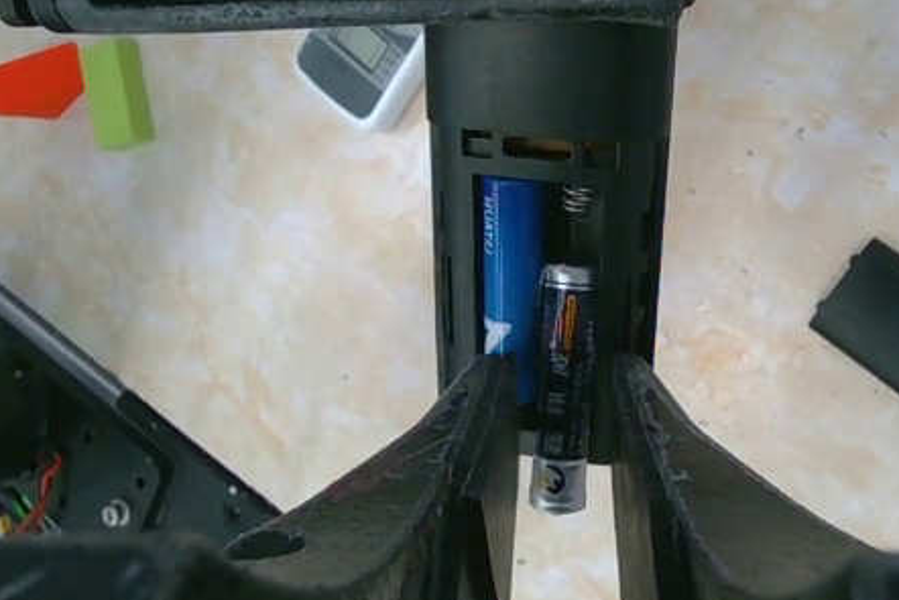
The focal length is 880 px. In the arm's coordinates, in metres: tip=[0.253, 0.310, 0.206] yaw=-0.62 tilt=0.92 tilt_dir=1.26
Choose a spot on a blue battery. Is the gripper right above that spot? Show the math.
Blue battery: pixel (513, 198)
Spot straight below the gripper: (558, 367)
Error right in the picture ≈ -0.004 m
Error up in the picture ≈ 0.028 m
Picture right, in the arm's axes = (cos(yaw), sin(yaw)) = (cos(-0.62), sin(-0.62)) = (0.814, -0.581)
Picture up, in the arm's axes = (-sin(yaw), cos(yaw)) = (0.581, 0.814)
Move = error right * picture right + error up * picture up = -0.004 * (0.814, -0.581) + 0.028 * (0.581, 0.814) = (0.013, 0.025) m
Goal = tip + move = (0.253, 0.310) + (0.013, 0.025) = (0.266, 0.335) m
Distance to move = sqrt(0.013^2 + 0.025^2) = 0.028 m
Lined up (within 0.02 m)? 0.028 >= 0.02, so no
